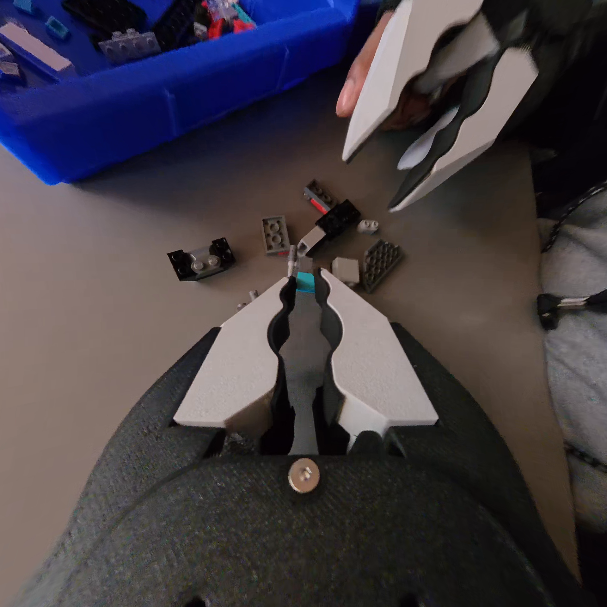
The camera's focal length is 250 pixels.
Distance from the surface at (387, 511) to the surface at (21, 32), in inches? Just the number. 10.2
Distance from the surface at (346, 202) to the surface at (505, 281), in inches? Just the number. 6.8
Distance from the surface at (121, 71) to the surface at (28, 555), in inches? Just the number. 7.7
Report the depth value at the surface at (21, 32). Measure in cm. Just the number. 13.5
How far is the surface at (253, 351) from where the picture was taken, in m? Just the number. 0.084
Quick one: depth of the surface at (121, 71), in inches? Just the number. 4.1
